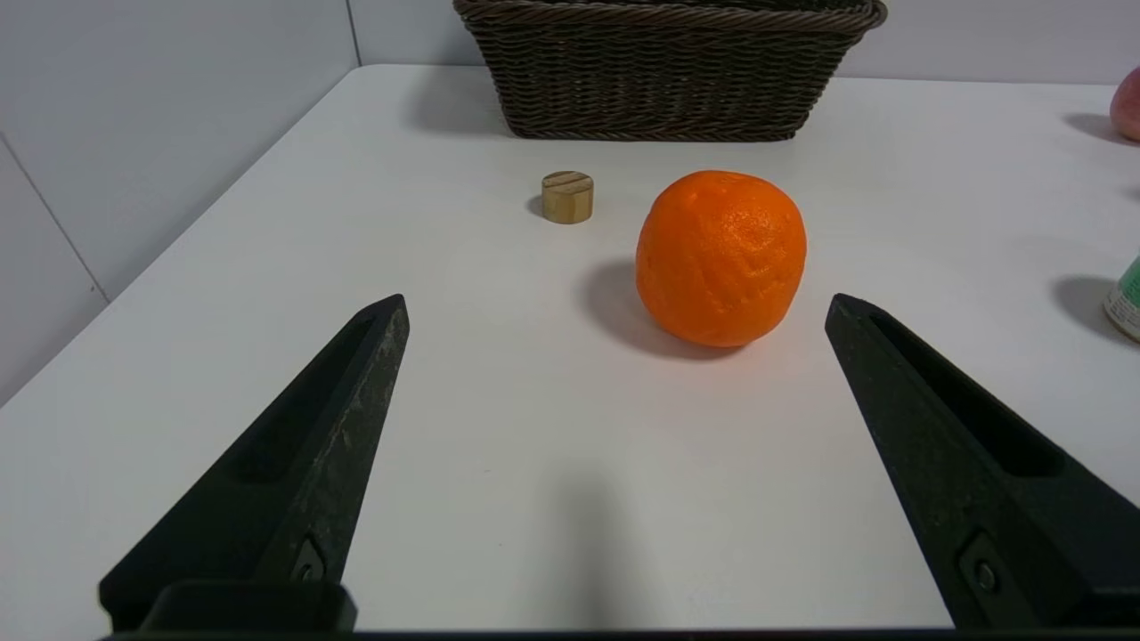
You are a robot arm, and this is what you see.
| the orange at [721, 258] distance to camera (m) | 0.23 |
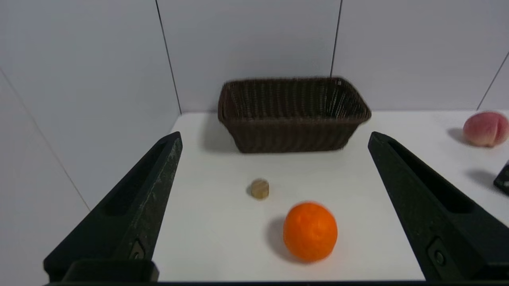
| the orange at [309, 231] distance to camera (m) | 0.32 |
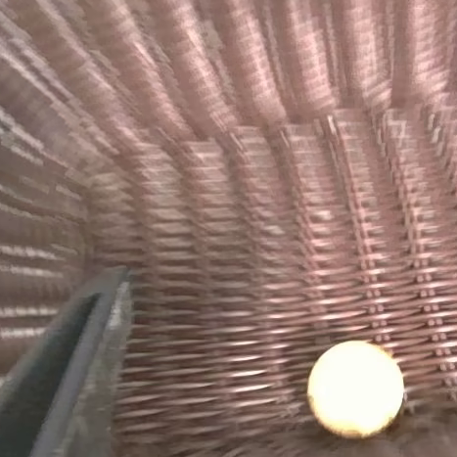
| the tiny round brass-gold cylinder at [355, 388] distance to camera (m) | 0.25 |
